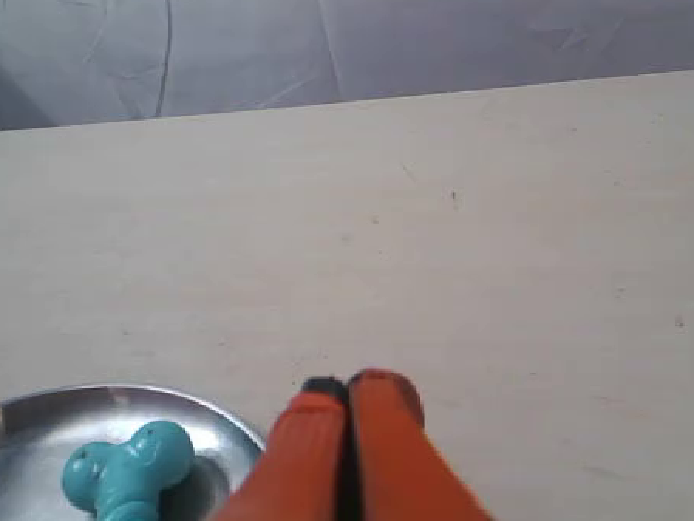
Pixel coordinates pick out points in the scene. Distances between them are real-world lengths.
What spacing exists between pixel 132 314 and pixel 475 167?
0.258 metres

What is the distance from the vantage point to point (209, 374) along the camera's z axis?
0.420m

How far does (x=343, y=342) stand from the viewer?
420mm

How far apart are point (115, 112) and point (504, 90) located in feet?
1.652

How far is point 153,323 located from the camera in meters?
0.470

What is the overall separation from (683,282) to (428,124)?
27.5cm

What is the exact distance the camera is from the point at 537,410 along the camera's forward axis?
0.354m

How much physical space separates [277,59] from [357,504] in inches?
30.11

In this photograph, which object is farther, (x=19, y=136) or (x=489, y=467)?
(x=19, y=136)

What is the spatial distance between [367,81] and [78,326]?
0.441 m

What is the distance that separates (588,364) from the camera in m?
0.371

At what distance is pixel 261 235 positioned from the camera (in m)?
0.531

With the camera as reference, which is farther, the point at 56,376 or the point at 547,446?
the point at 56,376

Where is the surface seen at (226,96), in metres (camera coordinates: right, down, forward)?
(-0.138, -0.187, 0.865)

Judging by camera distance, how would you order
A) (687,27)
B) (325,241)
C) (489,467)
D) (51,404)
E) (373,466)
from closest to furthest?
1. (373,466)
2. (489,467)
3. (51,404)
4. (325,241)
5. (687,27)

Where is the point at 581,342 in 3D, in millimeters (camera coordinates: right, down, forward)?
(118, 41, 384)

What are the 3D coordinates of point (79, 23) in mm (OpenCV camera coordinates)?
(-304, -269, 864)

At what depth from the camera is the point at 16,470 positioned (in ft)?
1.270

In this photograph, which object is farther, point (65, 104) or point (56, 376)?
point (65, 104)

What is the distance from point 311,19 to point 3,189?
34.0 cm

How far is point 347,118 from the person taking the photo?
26.22 inches

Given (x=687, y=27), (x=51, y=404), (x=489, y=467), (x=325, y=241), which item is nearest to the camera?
(x=489, y=467)

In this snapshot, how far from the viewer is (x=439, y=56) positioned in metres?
0.764
